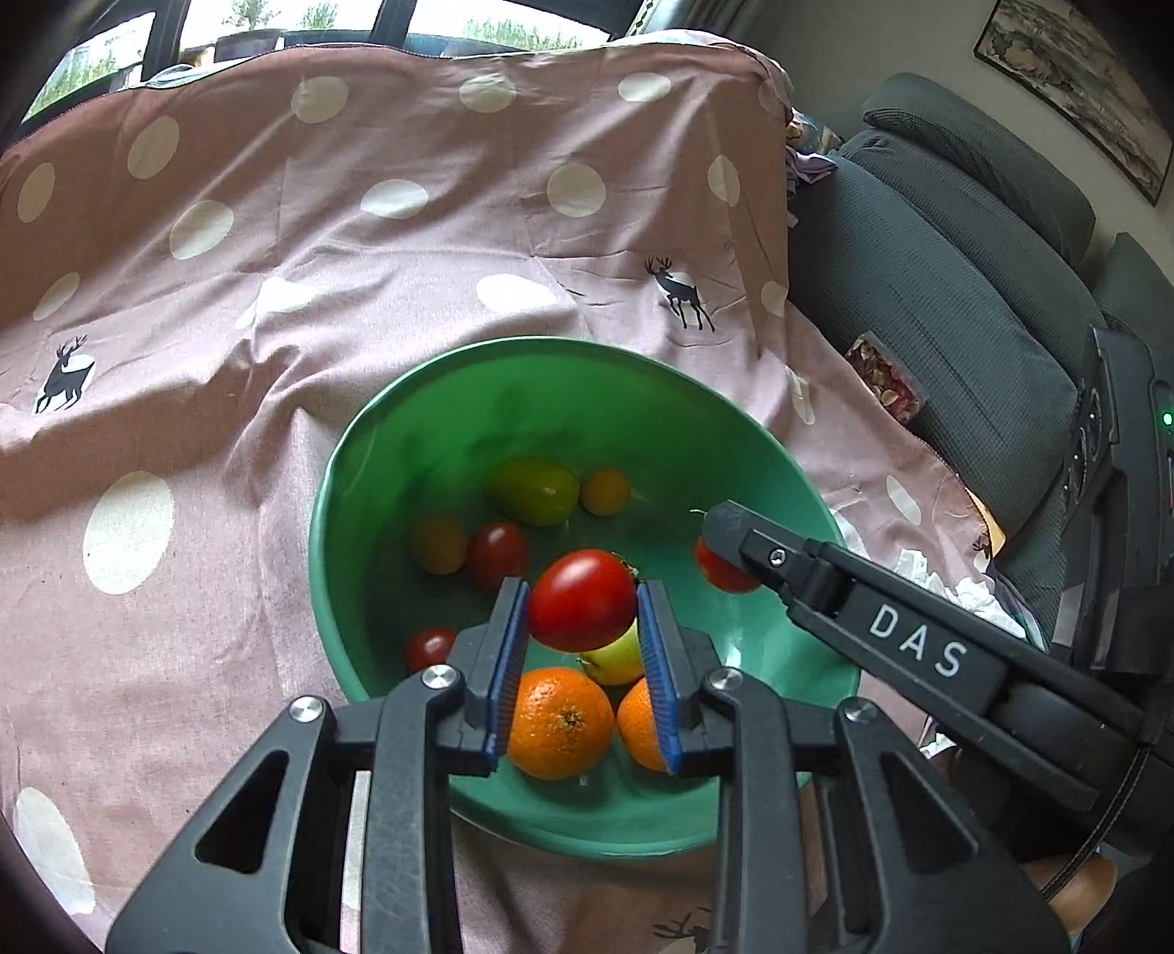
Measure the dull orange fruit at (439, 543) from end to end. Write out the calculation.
True span ≈ 2.5 cm
Edge pixels: (439, 515), (439, 575)
Span in the image = 575 − 515 = 60 px
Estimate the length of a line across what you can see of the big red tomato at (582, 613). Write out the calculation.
True span ≈ 2.7 cm
Edge pixels: (582, 549), (582, 652)
Span in the image = 652 − 549 = 103 px
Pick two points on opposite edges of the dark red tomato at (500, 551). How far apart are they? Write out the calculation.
True span ≈ 2.9 cm
Edge pixels: (466, 571), (525, 538)
Span in the image = √((525 − 466)² + (571 − 538)²) = 68 px
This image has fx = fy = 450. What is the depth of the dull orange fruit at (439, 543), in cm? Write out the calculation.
Distance from the camera = focal length × true span ÷ span in the image = 450 × 2.5 ÷ 60 = 18.8 cm
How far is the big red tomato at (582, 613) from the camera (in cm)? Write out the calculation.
Distance from the camera = focal length × true span ÷ span in the image = 450 × 2.7 ÷ 103 = 11.8 cm
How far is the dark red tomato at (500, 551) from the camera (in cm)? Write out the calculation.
Distance from the camera = focal length × true span ÷ span in the image = 450 × 2.9 ÷ 68 = 19.2 cm
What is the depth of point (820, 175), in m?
0.560
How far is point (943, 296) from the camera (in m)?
0.468
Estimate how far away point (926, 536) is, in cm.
39.4
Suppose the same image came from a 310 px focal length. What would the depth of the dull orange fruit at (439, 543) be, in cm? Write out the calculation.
Distance from the camera = focal length × true span ÷ span in the image = 310 × 2.5 ÷ 60 = 12.9 cm
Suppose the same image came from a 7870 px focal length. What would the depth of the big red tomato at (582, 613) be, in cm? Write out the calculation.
Distance from the camera = focal length × true span ÷ span in the image = 7870 × 2.7 ÷ 103 = 206.3 cm
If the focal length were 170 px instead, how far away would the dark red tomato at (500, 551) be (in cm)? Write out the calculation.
Distance from the camera = focal length × true span ÷ span in the image = 170 × 2.9 ÷ 68 = 7.2 cm
